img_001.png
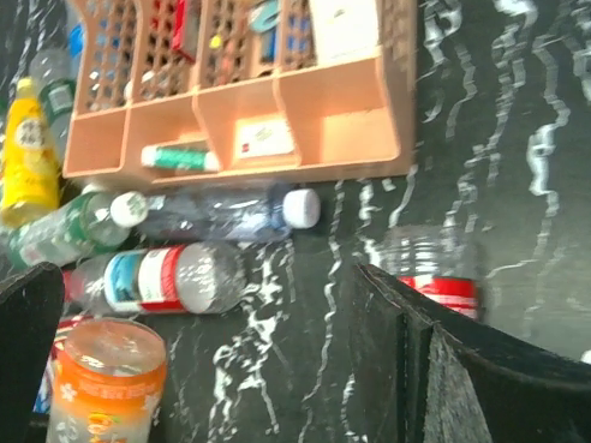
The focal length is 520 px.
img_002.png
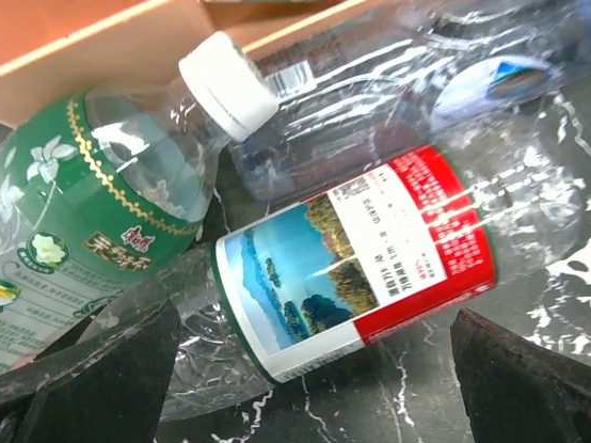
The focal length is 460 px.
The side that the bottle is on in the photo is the left.
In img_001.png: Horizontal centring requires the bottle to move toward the right.
